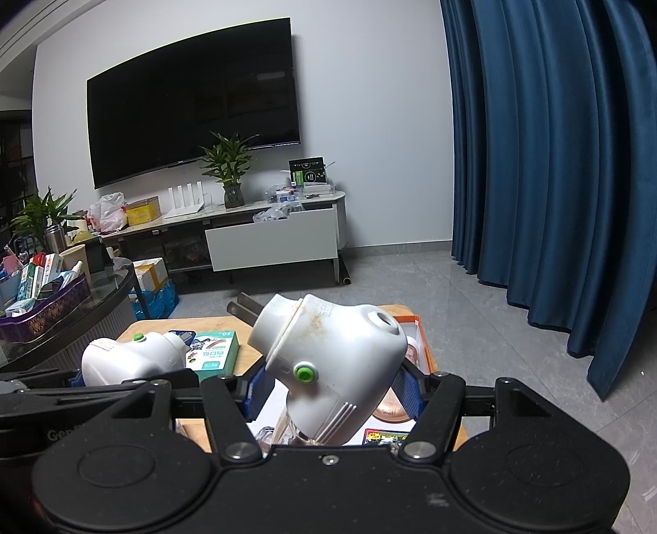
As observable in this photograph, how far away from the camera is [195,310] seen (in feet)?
4.82

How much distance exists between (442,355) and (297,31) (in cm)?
188.8

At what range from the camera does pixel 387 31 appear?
132.0 cm

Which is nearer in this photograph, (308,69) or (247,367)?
(247,367)

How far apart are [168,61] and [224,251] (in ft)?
4.32

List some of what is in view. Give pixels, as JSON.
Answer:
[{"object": "dark glass table", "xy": [84, 307]}]

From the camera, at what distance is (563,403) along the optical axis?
0.69 m

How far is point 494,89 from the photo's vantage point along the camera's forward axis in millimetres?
1040

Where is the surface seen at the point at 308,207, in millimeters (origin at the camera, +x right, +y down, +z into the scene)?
(-108, -390, 1434)

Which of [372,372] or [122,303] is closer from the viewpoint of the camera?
[372,372]

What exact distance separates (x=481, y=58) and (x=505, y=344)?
1327 millimetres

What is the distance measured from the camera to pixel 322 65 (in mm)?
1431

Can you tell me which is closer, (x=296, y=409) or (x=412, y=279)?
(x=296, y=409)

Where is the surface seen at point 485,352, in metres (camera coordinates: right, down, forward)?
(0.562, 0.231, 0.994)

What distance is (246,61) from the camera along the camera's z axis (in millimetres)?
1353

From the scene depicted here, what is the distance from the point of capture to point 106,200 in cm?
139.8

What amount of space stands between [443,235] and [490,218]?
55.6cm

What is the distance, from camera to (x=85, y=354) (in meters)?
0.14
